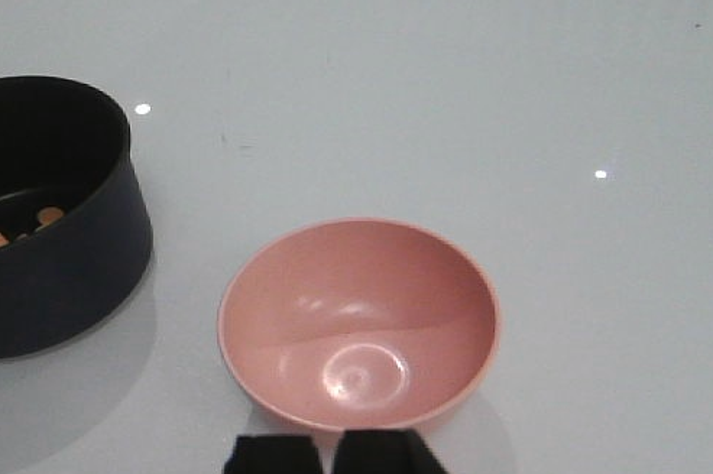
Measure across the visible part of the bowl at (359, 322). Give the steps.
Actual size: about 13.8 cm
Edges: (219, 324), (499, 324)
Size in pixels = 499 - 219 = 280 px
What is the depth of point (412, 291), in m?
0.40
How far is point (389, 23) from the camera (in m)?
0.67
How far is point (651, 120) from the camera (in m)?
0.54
